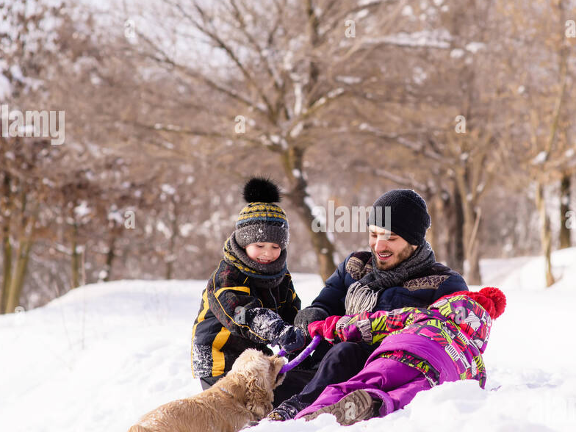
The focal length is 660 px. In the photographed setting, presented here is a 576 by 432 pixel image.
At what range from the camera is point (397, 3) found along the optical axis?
10993 millimetres

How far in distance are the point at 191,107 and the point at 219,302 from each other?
8.09 metres

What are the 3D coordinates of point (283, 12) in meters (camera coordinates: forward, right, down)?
(11.50, -0.05, -3.48)

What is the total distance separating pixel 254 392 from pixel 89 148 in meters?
9.90

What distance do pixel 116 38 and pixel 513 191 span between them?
9574 millimetres

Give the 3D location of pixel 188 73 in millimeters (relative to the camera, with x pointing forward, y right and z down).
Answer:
(11437, -1656, -2386)

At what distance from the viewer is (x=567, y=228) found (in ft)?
58.5

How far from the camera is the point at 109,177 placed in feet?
53.4

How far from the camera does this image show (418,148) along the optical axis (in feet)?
49.0

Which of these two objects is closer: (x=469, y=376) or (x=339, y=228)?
(x=469, y=376)

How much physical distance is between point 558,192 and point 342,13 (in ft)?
36.8

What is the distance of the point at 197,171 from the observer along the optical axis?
12.8 m

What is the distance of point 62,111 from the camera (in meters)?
11.6

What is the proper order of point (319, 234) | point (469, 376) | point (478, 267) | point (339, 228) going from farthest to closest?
point (478, 267) → point (319, 234) → point (339, 228) → point (469, 376)

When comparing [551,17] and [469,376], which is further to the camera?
[551,17]

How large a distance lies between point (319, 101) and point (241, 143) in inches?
61.5

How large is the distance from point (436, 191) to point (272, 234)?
1604 centimetres

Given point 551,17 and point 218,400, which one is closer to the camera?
point 218,400

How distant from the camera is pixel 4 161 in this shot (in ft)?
50.8

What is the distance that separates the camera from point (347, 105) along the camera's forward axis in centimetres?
1264

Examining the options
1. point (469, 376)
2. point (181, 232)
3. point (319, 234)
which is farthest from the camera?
point (181, 232)

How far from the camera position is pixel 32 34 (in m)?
16.4

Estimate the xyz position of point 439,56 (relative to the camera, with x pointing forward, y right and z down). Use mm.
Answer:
(11731, 2728, -2863)
